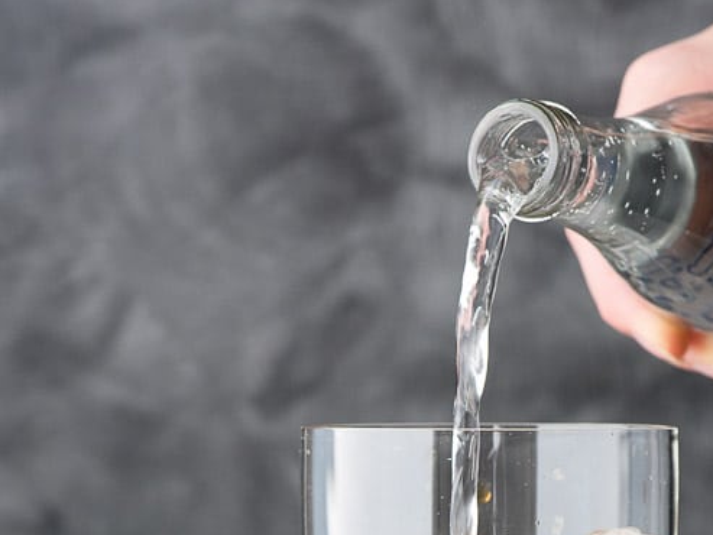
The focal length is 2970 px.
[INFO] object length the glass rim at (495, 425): 8cm.
